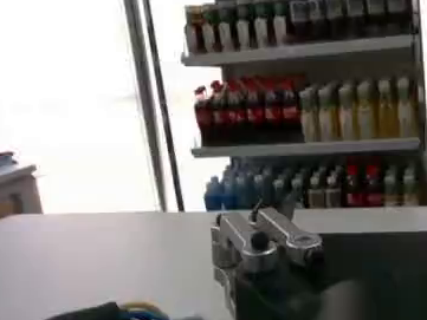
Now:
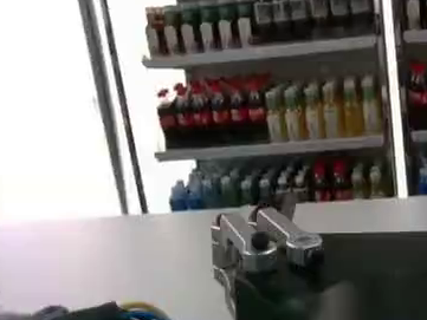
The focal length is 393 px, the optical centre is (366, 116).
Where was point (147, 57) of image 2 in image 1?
[185, 55]
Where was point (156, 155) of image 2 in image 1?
[193, 151]
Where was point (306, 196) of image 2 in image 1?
[339, 197]
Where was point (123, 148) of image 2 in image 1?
[162, 144]
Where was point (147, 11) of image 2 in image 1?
[186, 9]
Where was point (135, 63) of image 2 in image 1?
[174, 61]
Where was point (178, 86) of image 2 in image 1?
[214, 84]
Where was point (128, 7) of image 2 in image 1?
[169, 7]
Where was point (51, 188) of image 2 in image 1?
[96, 180]
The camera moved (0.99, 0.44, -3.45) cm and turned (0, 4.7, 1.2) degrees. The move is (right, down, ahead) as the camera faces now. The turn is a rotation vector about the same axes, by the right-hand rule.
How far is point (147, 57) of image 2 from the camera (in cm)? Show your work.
In image 1: (185, 55)
Lens distortion: small
Without the rotation = (185, 55) rotated by (0, -4.7, -1.2) degrees = (143, 57)
Disparity in x = 143 - 147 = -4 px, too small to triangulate
Estimated depth ≈ 153.2 cm
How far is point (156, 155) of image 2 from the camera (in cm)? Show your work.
In image 1: (193, 151)
Lens distortion: small
Without the rotation = (193, 151) rotated by (0, -4.7, -1.2) degrees = (154, 157)
Disparity in x = 154 - 156 = -2 px, too small to triangulate
Estimated depth ≈ 151.9 cm
